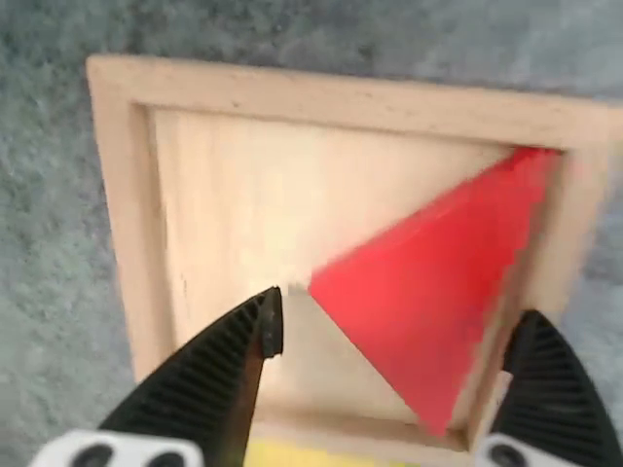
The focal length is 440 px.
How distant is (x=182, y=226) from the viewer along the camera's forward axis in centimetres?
12.6

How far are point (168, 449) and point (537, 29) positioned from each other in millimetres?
107

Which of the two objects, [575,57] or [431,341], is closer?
[575,57]

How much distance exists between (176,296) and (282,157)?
5.8 centimetres

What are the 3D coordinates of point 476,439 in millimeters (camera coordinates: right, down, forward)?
(49, 64, 138)

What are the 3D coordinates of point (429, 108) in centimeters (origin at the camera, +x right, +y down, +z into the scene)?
(2.4, -2.8, 9.8)

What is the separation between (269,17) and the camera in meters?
0.098

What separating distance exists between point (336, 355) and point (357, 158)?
6.5cm

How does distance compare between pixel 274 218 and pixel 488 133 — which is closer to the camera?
pixel 488 133

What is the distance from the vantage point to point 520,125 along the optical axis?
9.6 cm

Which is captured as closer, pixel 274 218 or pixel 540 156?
pixel 540 156

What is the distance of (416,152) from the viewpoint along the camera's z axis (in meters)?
0.106

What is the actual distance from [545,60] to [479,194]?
3.1cm

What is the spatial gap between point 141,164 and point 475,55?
0.282ft

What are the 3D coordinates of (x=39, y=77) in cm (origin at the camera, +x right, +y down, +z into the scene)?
(-7.1, -4.0, 11.1)

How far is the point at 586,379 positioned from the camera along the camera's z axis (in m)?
0.089

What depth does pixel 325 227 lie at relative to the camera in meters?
0.119

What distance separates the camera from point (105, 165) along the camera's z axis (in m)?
0.115

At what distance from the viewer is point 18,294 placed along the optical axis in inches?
5.81

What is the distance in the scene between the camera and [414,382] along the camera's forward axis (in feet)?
0.403

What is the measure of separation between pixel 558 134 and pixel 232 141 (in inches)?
2.99
